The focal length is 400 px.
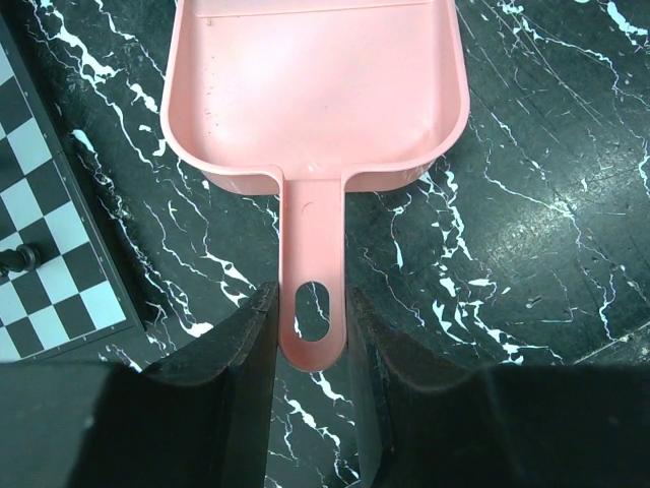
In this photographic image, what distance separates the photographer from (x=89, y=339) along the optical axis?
346mm

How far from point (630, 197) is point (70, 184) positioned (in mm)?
391

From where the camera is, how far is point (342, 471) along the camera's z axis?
321 millimetres

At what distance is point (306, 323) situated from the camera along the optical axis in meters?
0.30

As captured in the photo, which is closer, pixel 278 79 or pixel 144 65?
pixel 278 79

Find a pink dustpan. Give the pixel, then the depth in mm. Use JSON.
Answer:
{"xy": [315, 93], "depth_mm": 170}

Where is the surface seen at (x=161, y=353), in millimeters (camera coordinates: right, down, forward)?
(-138, 94, 352)

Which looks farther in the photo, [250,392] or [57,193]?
[57,193]

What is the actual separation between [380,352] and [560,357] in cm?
22.8

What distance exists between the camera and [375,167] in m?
0.15

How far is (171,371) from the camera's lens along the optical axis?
70 mm

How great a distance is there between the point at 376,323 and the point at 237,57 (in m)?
0.13

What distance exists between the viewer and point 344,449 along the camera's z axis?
316 mm

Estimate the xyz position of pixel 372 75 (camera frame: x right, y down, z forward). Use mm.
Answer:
(23, -73, 169)

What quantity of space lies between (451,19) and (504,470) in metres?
0.17

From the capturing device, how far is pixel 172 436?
4.6 centimetres

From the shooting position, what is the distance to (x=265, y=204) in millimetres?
294

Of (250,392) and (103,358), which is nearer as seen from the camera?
(250,392)

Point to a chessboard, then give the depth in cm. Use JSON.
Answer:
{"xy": [52, 234], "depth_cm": 33.4}
